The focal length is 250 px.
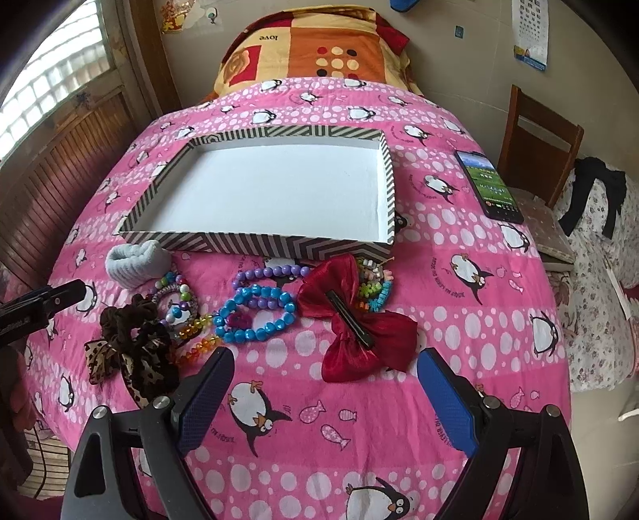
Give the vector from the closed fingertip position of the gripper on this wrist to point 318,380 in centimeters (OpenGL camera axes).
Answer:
(-0.4, -3.9, -5.6)

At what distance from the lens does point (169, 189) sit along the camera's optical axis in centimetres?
31.5

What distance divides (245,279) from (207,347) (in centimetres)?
7.5

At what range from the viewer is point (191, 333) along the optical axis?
0.21 m

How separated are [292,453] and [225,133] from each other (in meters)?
0.45

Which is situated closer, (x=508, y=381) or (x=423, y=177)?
(x=508, y=381)

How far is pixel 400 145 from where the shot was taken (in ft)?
1.13

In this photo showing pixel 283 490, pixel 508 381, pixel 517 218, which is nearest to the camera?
pixel 283 490

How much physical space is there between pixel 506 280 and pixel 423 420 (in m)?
0.18

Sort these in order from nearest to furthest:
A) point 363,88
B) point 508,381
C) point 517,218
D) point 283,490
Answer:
point 283,490 < point 508,381 < point 517,218 < point 363,88

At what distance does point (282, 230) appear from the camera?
26.2cm

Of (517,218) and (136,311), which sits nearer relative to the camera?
(136,311)

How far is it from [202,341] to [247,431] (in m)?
0.09

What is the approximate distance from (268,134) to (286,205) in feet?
0.54

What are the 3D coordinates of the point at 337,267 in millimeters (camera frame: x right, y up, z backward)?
(13, 14, -208)

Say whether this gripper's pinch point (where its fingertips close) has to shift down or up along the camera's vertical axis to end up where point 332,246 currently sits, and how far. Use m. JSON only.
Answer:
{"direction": "up", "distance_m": 0.069}

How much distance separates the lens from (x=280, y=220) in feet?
0.89

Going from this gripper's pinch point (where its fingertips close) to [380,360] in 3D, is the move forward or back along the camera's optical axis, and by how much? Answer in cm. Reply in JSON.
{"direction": "forward", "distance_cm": 5.1}

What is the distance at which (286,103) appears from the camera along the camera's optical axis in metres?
0.42

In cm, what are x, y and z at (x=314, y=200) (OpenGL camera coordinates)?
(-0.9, 10.1, -28.3)

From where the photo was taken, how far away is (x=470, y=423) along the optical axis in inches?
2.38

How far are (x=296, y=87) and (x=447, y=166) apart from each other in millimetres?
383

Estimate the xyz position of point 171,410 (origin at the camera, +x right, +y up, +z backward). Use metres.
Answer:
(-0.051, -0.043, -0.064)

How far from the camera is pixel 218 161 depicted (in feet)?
1.14

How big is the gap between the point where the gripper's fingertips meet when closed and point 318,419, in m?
0.08

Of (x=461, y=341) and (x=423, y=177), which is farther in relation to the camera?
(x=423, y=177)

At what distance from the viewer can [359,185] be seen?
0.968ft
